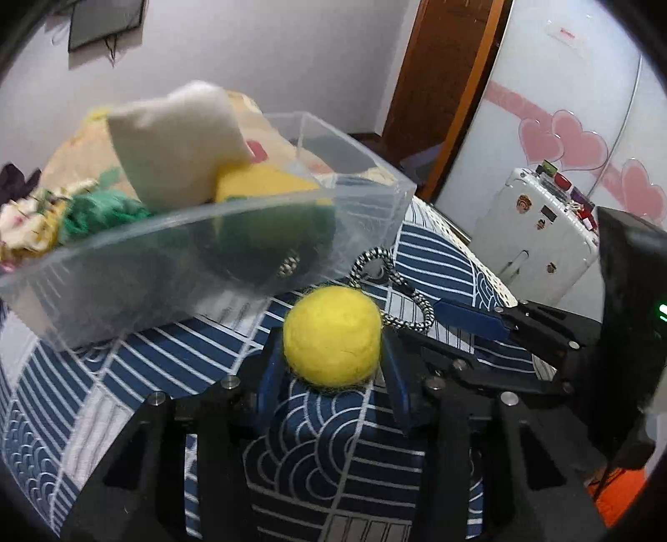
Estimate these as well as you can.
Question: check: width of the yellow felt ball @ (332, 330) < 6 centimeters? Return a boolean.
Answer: True

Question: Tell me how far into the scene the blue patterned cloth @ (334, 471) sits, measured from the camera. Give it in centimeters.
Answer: 9.6 centimeters

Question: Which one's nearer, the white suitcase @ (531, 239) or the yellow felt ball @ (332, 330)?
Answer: The yellow felt ball

